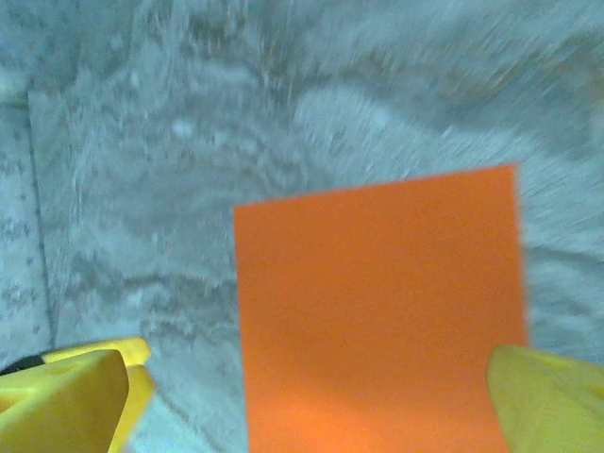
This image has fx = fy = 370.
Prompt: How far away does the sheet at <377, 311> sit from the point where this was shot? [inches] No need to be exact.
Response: Approx. 8 in

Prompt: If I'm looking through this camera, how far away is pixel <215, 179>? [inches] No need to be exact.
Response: Approx. 12 in

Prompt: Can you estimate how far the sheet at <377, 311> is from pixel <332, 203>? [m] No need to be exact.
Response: Approx. 0.07 m

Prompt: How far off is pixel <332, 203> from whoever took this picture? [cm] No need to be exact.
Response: Approx. 23 cm

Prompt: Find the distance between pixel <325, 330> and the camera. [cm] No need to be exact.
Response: Approx. 24 cm

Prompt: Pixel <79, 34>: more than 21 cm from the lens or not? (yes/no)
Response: Yes

